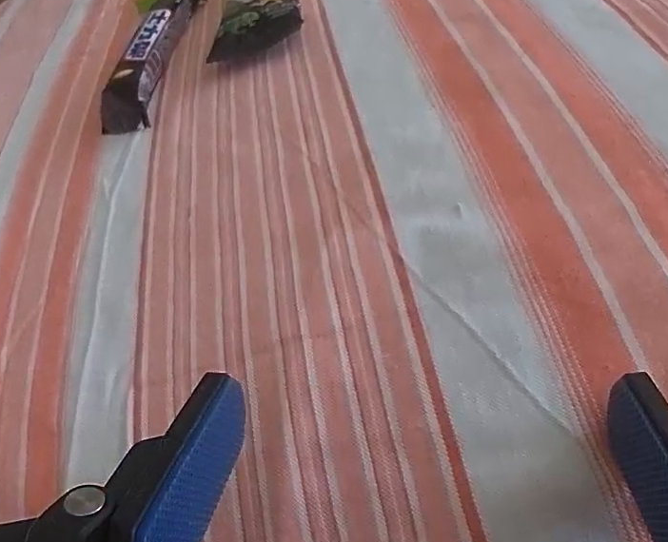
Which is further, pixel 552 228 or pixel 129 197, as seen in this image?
pixel 129 197

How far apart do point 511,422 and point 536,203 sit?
0.064m

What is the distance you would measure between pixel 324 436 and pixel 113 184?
0.145 metres

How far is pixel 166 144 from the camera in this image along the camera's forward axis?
0.232 m

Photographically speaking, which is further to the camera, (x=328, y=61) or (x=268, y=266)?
(x=328, y=61)

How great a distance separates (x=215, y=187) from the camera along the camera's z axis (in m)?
0.204

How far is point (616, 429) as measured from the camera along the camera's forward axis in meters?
0.108

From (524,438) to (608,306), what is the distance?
0.039 meters

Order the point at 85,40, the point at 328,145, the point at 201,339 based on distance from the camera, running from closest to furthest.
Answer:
the point at 201,339, the point at 328,145, the point at 85,40

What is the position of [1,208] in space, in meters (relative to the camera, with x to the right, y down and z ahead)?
(-0.163, -0.026, 0.251)

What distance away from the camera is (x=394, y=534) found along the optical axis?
119 millimetres

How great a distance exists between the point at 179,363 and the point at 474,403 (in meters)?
0.084

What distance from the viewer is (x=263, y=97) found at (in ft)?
0.749

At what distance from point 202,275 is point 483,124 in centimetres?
10.2

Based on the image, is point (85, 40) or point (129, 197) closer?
point (129, 197)

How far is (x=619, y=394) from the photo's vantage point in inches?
4.20

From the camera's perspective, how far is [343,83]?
0.217 meters

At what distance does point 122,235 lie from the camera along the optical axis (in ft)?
0.676

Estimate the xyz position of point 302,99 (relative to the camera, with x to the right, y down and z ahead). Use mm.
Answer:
(-13, -66, 219)

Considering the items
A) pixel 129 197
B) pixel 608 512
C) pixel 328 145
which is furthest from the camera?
pixel 129 197

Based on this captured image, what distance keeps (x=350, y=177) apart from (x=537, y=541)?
121 millimetres

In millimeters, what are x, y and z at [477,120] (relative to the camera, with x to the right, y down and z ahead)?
(46, -49, 182)

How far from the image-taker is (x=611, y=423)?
0.364 feet
